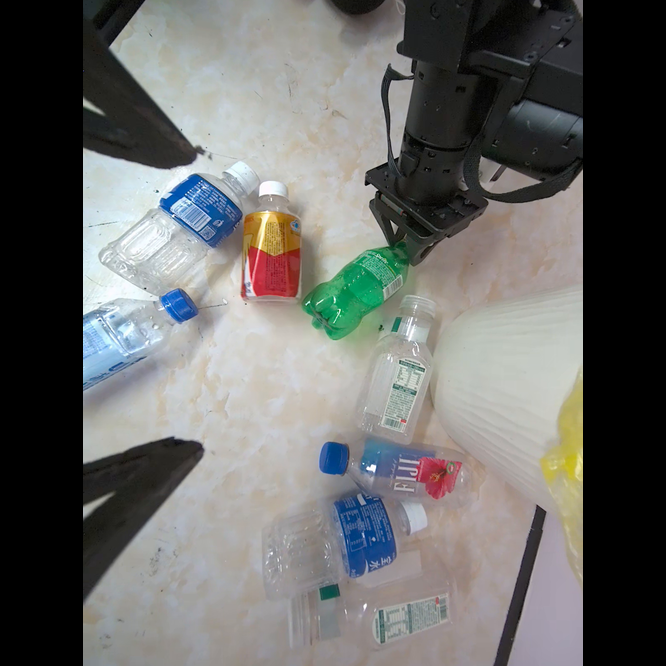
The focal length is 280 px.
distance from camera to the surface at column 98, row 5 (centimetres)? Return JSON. {"result_cm": 28.6}
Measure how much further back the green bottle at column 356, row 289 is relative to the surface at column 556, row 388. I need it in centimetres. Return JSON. {"result_cm": 10.3}
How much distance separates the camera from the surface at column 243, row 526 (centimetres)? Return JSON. {"result_cm": 33.5}
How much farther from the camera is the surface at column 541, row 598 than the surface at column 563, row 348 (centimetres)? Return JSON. {"result_cm": 21.7}
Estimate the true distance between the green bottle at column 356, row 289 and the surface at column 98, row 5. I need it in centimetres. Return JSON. {"result_cm": 42.2}
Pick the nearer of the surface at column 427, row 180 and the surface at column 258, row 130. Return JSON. {"result": "surface at column 427, row 180"}
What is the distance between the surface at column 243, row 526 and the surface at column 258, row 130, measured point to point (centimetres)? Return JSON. {"result_cm": 46.3}
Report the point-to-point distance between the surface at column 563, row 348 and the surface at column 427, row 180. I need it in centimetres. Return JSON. {"result_cm": 16.3}
